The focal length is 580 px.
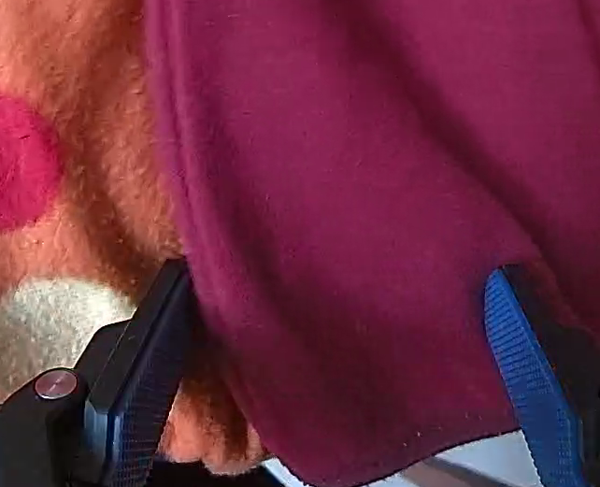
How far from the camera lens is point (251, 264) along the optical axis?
0.114 meters

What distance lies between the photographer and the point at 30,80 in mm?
107

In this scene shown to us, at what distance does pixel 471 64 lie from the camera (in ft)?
0.415

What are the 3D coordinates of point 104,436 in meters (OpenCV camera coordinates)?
(-0.028, 0.029, 0.077)

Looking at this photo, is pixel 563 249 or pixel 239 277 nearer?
pixel 239 277

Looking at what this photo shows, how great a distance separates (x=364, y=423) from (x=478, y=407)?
2.9 centimetres

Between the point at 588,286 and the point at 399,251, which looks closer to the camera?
the point at 399,251

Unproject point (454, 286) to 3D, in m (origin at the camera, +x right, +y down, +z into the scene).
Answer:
(0.034, 0.010, 0.124)

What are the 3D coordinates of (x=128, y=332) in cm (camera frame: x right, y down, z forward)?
(-3.0, 1.6, 9.7)

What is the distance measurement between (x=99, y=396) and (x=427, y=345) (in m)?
0.074

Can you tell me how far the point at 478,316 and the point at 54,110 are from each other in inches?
4.03

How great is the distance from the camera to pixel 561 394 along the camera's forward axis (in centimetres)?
8.0

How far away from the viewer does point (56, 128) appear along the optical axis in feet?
0.361

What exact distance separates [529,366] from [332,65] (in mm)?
71

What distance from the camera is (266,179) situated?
114 mm

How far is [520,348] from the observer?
3.92 inches

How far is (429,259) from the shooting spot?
0.122m

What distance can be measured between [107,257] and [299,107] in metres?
0.051

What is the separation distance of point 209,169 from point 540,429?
76mm

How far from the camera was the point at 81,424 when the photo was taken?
80mm
